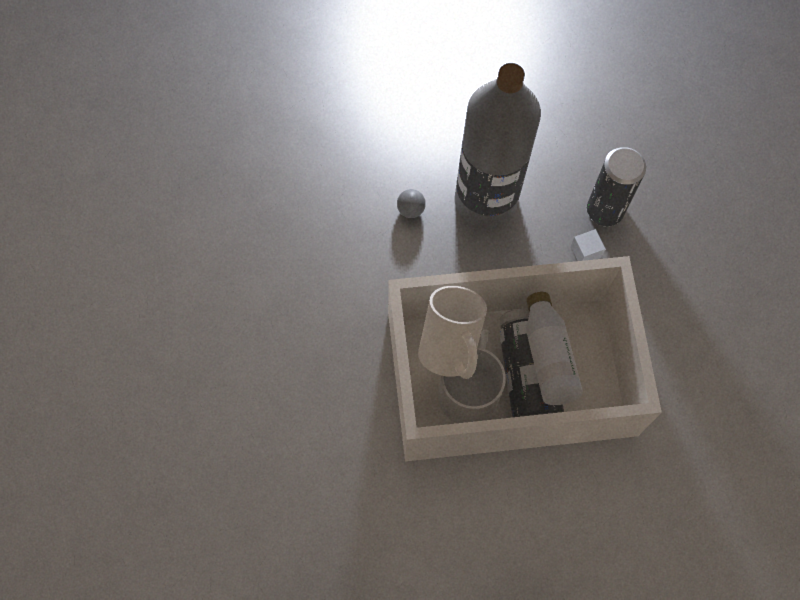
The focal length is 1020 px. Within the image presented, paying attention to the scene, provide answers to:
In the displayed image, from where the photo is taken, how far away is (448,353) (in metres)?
1.190

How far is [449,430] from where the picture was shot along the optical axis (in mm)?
1186

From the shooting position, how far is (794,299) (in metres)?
1.379

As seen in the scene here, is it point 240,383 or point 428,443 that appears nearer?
point 428,443

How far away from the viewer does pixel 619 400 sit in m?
1.323

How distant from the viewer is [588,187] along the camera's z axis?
4.711ft

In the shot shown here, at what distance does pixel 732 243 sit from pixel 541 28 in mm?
428

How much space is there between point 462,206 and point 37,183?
59.3 centimetres

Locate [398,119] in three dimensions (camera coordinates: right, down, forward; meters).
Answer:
(-0.002, -0.259, 1.471)

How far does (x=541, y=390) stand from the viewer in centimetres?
121.8

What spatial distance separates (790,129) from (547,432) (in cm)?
60.9

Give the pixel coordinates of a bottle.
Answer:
(496, 148)

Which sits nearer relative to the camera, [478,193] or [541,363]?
[541,363]

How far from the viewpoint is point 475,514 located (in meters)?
1.271

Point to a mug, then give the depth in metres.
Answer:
(450,337), 1.174 metres

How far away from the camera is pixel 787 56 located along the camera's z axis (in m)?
1.518

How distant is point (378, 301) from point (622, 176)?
0.356 m

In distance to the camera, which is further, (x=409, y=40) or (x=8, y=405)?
(x=409, y=40)

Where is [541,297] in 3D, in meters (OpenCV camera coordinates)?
(0.176, -0.003, 1.273)
